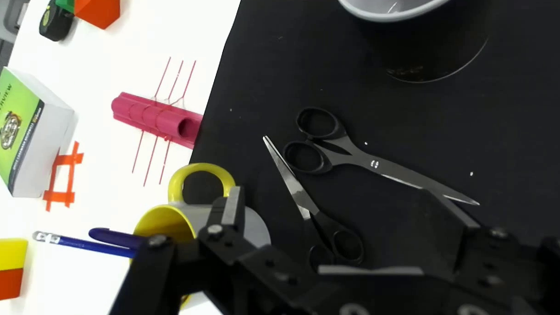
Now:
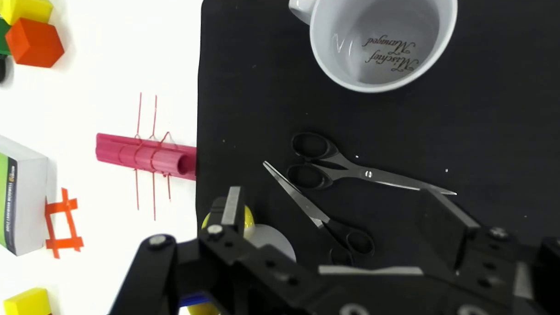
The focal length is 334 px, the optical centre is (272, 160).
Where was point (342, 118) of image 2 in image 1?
[358, 98]
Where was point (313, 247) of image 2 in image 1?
[292, 239]
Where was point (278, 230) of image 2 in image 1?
[260, 215]
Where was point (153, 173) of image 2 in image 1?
[157, 136]
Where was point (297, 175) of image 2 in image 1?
[296, 155]
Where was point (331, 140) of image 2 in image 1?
[341, 121]
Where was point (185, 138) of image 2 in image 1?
[195, 106]
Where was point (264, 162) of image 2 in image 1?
[265, 137]
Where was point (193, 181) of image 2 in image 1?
[190, 149]
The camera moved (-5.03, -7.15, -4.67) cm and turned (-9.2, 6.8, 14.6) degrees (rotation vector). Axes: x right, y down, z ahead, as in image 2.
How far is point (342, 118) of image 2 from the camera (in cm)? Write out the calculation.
Match in image 1: (358, 98)
Lens distortion: small
Corrected for the turn = (358, 98) rotated by (9.2, -6.8, -14.6) degrees = (295, 27)
Disparity in y = 27 − 118 = -91 px
Pixels from centre = 27 − 160 = -133 px
Depth = (focal length × move down − pixels from centre × move ahead) ÷ disparity = (334 × (-7.15) − (-133) × (-4.67)) ÷ (-91) = (-2388.1 − 621.11) ÷ (-91) = -3009.21 ÷ (-91) = 33.1 cm
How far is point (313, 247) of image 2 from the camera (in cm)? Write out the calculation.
Match in image 1: (292, 239)
Lens distortion: small
Corrected for the turn = (292, 239) rotated by (9.2, -6.8, -14.6) degrees = (265, 182)
Disparity in y = 182 − 247 = -65 px
Pixels from centre = 182 − 160 = 22 px
Depth = (focal length × move down − pixels from centre × move ahead) ÷ disparity = (334 × (-7.15) − 22 × (-4.67)) ÷ (-65) = (-2388.1 − (-102.74)) ÷ (-65) = -2285.36 ÷ (-65) = 35.2 cm
